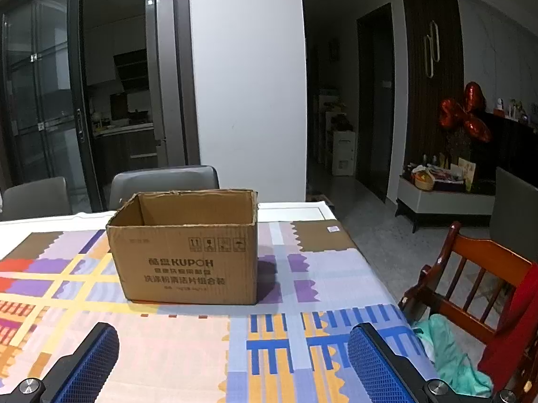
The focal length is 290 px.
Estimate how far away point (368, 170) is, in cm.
312.9
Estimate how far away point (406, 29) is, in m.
1.634
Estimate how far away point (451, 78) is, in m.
1.723
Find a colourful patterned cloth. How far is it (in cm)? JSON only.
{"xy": [182, 363], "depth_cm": 36.8}
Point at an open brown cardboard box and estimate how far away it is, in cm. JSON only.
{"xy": [187, 259], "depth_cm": 43.0}
